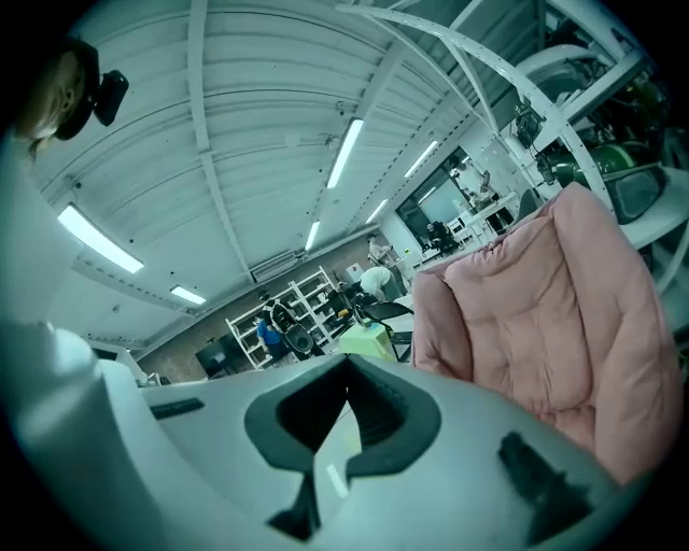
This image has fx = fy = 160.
Pixel (x=393, y=157) vs pixel (x=329, y=273), which is nearer the lens? Answer in a sentence. Answer: The nearer one is pixel (x=393, y=157).
Pixel (x=252, y=200) vs pixel (x=255, y=307), which is nearer the lens? Answer in a sentence. Answer: The nearer one is pixel (x=252, y=200).
Pixel (x=364, y=265) vs pixel (x=268, y=274), which is nearer the lens? Answer in a sentence. Answer: The nearer one is pixel (x=268, y=274).
Estimate how far from the lens pixel (x=472, y=147) is. Tell me briefly. Answer: About 3.16m from the camera.
